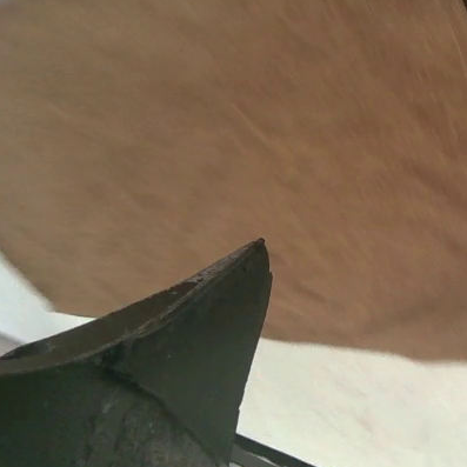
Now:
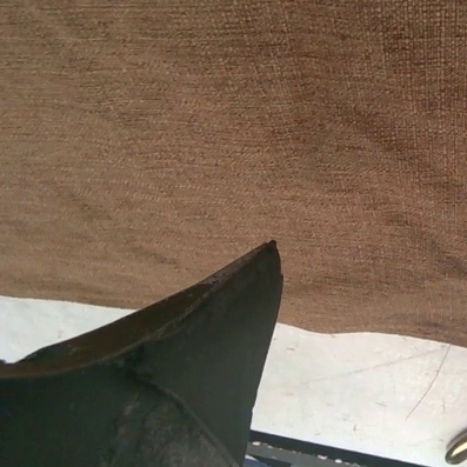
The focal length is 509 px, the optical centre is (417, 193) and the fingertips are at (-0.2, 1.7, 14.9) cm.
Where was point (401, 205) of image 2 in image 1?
[451, 230]
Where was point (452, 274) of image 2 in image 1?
out of view
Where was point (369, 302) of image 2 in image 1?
[448, 326]
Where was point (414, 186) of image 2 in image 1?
[455, 213]
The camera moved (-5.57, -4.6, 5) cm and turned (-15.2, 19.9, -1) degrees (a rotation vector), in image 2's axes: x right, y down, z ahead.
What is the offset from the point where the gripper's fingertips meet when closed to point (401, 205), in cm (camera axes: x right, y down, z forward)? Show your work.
Same point in image 1: (451, 230)
Lens distortion: small
Without the rotation = (451, 230) rotated by (15.2, -19.9, 1) degrees = (269, 90)
Disparity in x = 269 - 401 = -132 px
Pixels from centre = 269 - 417 = -148 px
Depth = (focal length * move right - pixels from centre * move ahead) / disparity = (509 * (-5.57) - (-148) * 5) / (-132) = (-2835.13 - (-740)) / (-132) = -2095.13 / (-132) = 15.9 cm
Right of the camera = (x - centre x) * depth / focal length = (401 - 417) * 15.9 / 509 = -0.5 cm
Down from the camera = (y - centre y) * depth / focal length = (205 - 193) * 15.9 / 509 = 0.4 cm
From the fingertips = (right, down, depth) - fingertips = (-0.5, 0.4, 15.9) - (-0.2, 1.7, 14.9) = (-0.3, -1.3, 1.0) cm
Is that point where the fingertips would close? no
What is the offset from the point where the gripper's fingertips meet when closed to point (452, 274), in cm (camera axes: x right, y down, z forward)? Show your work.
Same point in image 1: out of view, so can't triangulate
Depth by eye: about 18.2 cm
Right of the camera = (x - centre x) * depth / focal length = (452 - 417) * 18.2 / 509 = 1.3 cm
Down from the camera = (y - centre y) * depth / focal length = (274 - 193) * 18.2 / 509 = 2.9 cm
From the fingertips = (right, down, depth) - fingertips = (1.3, 2.9, 18.2) - (-0.2, 1.7, 14.9) = (1.5, 1.2, 3.3) cm
Is that point where the fingertips would close? no
